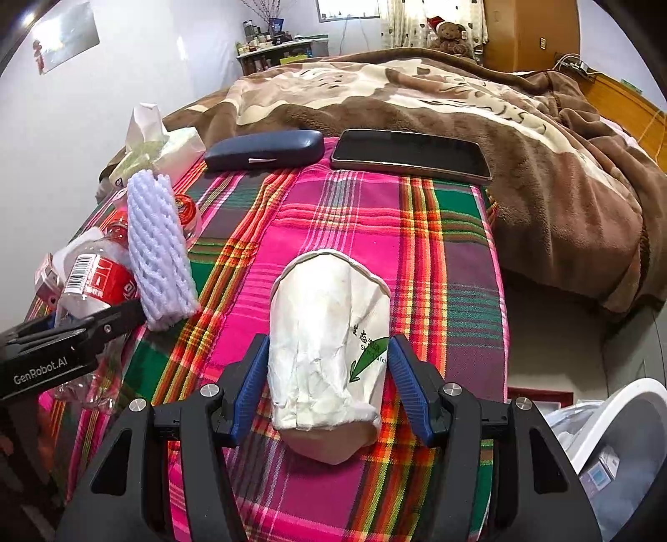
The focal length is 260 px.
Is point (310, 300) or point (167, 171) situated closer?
point (310, 300)

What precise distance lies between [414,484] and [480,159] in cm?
26.7

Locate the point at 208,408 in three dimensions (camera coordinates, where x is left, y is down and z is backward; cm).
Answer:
(3.6, 4.0, -6.5)

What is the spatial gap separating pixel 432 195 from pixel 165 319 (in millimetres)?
211

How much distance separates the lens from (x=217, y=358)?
0.130 metres

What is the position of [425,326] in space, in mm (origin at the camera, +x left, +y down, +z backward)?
(-52, 26, -127)

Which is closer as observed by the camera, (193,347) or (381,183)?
(193,347)

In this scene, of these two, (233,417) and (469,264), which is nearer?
(233,417)

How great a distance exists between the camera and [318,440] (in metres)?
0.077

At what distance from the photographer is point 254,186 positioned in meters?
0.231

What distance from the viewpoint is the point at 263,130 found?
1.377ft

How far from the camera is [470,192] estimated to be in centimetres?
18.7

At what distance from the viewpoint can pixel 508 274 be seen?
401mm

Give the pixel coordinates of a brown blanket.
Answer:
(479, 101)

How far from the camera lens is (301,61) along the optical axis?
1198mm

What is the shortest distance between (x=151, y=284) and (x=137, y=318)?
1.08 inches

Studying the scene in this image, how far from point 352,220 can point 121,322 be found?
6.65 inches

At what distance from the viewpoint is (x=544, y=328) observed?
449 mm

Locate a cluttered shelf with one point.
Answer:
(284,46)

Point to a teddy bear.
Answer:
(447, 36)
